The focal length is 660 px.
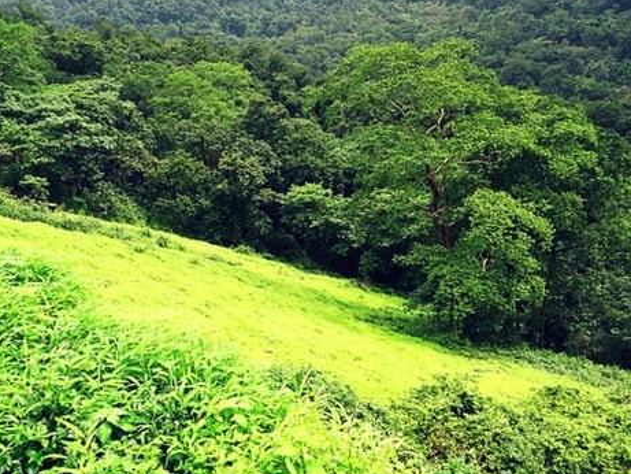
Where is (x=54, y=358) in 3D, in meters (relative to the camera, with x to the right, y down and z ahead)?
(-1.69, 0.78, 4.22)

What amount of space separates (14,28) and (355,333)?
27758mm

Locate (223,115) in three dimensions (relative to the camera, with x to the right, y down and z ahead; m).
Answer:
(-5.46, -7.21, 39.07)

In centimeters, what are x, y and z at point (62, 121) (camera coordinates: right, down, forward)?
(-1093, -499, 2816)

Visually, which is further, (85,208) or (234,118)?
(234,118)

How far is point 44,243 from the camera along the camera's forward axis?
1549 cm

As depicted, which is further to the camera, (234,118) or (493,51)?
(493,51)

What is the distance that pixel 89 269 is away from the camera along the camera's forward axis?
14.4 m

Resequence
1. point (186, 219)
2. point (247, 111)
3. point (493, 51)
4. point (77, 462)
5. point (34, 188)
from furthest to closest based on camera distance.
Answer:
point (493, 51)
point (247, 111)
point (186, 219)
point (34, 188)
point (77, 462)

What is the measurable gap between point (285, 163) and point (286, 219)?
3.49 metres

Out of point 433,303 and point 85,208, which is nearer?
point 433,303

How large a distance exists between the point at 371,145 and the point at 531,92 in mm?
6925

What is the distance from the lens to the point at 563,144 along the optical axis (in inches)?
853

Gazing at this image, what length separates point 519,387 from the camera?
16.6 meters

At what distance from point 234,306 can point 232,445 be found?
12994 mm

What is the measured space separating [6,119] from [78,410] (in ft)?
91.4

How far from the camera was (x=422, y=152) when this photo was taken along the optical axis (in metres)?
21.3

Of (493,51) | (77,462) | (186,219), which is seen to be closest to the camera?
(77,462)

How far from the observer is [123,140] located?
105 feet

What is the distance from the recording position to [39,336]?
4.66 m

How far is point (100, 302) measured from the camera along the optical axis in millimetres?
6442

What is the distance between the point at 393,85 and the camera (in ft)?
71.3

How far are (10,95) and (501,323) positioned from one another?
22957mm
